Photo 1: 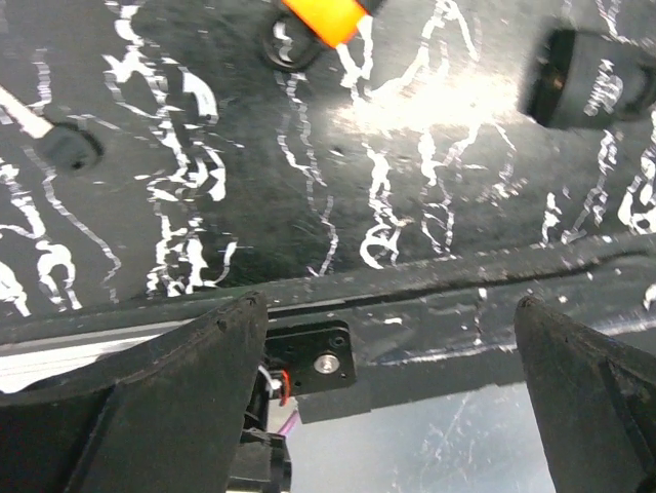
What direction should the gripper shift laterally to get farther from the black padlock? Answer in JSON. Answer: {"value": "left"}
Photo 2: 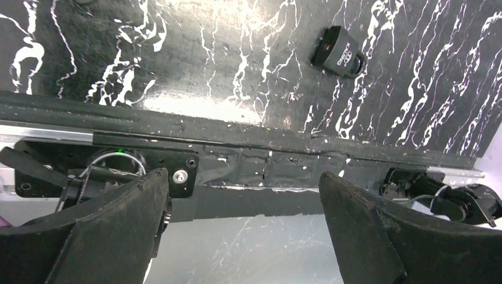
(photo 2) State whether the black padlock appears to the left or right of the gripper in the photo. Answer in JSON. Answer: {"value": "right"}
